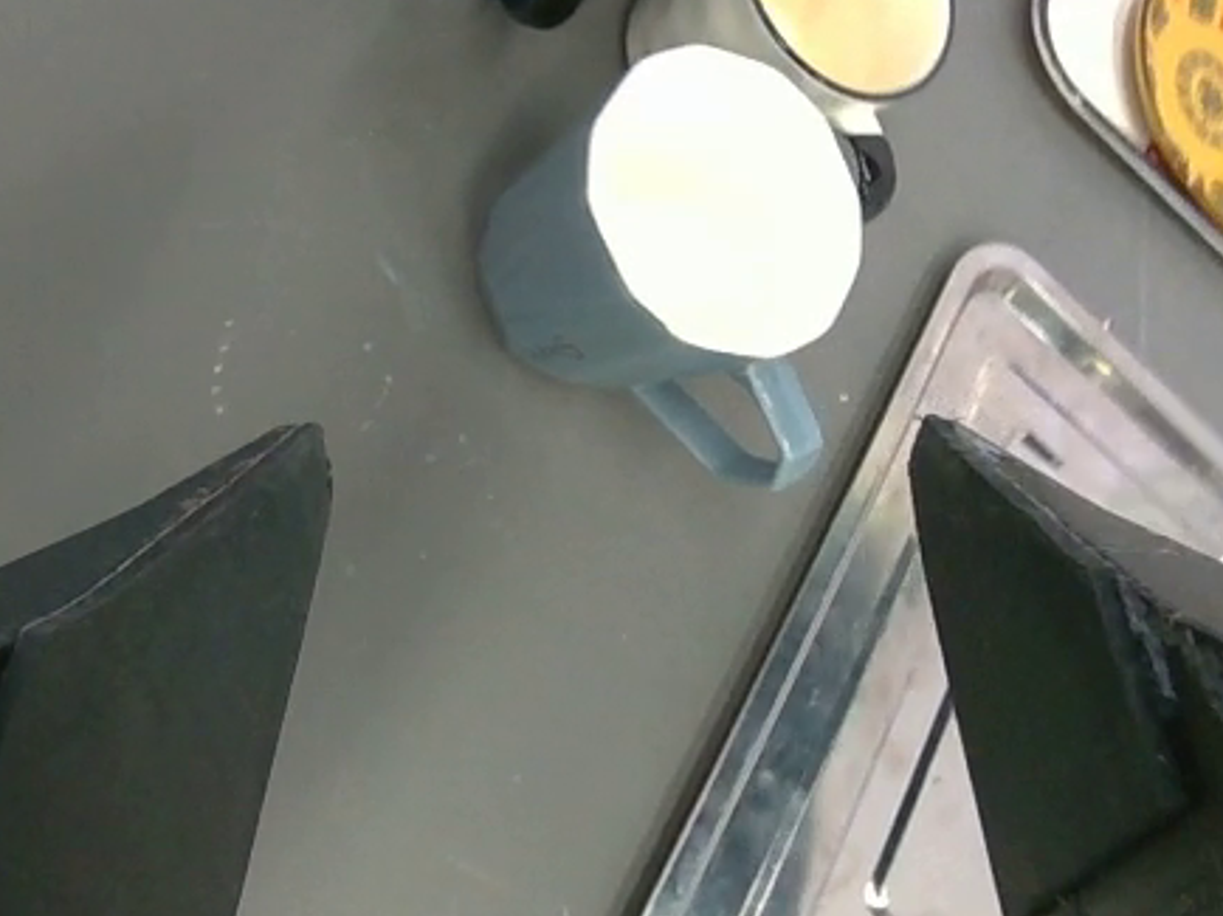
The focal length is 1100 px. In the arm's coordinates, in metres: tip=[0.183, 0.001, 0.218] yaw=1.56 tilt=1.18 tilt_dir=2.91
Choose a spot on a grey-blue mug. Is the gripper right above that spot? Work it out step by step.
Grey-blue mug: at (680, 243)
Going straight down, the gripper lands at: (295, 529)
Offset right in the image ≈ 0.067 m
Offset up in the image ≈ 0.067 m
Image right, in the arm's axes = (cos(yaw), sin(yaw)) = (cos(1.56), sin(1.56)) = (0.011, 1.000)
Image up, in the arm's axes = (-sin(yaw), cos(yaw)) = (-1.000, 0.011)
Move = offset right × image right + offset up × image up = 0.067 × (0.011, 1.000) + 0.067 × (-1.000, 0.011) = (-0.066, 0.068) m
New position = tip + move = (0.183, 0.001) + (-0.066, 0.068) = (0.117, 0.069) m
Distance to move = √((-0.066)² + 0.068²) = 0.095 m
Lined up (within 0.02 m)? 0.095 ≥ 0.02, so no
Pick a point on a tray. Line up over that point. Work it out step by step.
Tray: at (829, 858)
Going straight down, the gripper lands at: (295, 529)
Offset right in the image ≈ 0.191 m
Offset up in the image ≈ -0.110 m
Image right, in the arm's axes = (cos(yaw), sin(yaw)) = (cos(1.56), sin(1.56)) = (0.011, 1.000)
Image up, in the arm's axes = (-sin(yaw), cos(yaw)) = (-1.000, 0.011)
Move = offset right × image right + offset up × image up = 0.191 × (0.011, 1.000) + (-0.110) × (-1.000, 0.011) = (0.112, 0.190) m
New position = tip + move = (0.183, 0.001) + (0.112, 0.190) = (0.295, 0.191) m
Distance to move = √(0.112² + 0.190²) = 0.221 m
Lined up before the move (within 0.02 m)? 0.221 ≥ 0.02, so no
